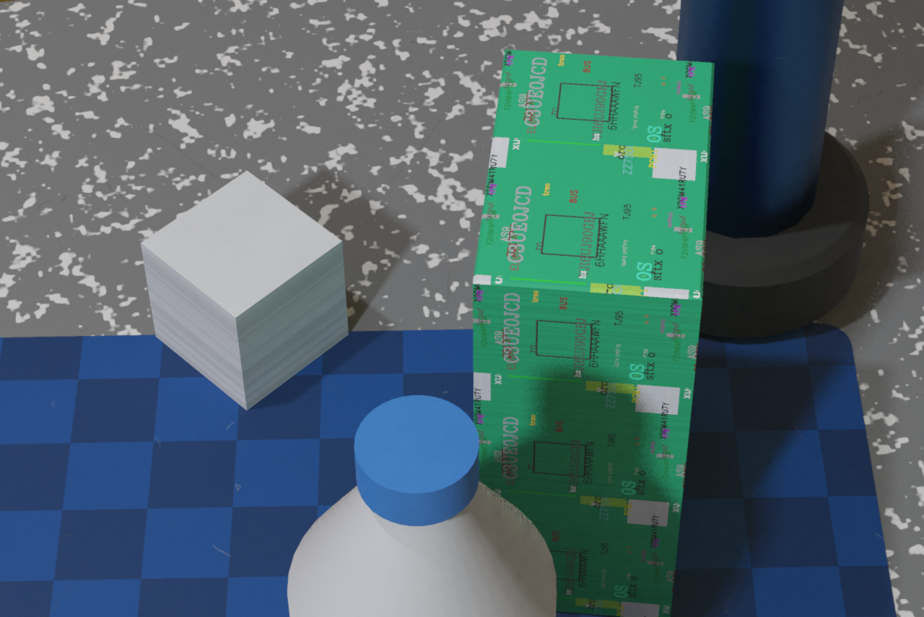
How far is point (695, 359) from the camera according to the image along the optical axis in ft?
2.17

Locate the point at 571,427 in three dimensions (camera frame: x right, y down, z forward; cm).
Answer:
(3.2, 3.5, 68.9)

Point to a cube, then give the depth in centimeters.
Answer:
[246, 288], 79.1 centimeters

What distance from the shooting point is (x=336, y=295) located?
0.82 metres

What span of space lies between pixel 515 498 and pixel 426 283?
15.8 cm

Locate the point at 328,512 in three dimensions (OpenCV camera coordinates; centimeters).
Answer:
(-3.4, 5.3, 60.7)

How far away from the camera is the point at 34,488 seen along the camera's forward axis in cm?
79.7

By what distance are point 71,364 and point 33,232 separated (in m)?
0.07

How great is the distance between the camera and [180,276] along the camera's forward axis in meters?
0.80

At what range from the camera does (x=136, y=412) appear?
81.8 cm

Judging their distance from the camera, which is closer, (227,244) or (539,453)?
(539,453)

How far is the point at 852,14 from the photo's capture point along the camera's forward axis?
3.127 ft

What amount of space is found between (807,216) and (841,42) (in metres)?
0.14

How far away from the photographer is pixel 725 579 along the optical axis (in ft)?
2.52

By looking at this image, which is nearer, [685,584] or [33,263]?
[685,584]

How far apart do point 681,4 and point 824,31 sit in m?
0.05

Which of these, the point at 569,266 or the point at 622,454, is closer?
the point at 569,266

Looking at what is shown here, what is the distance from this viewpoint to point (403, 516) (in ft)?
1.84
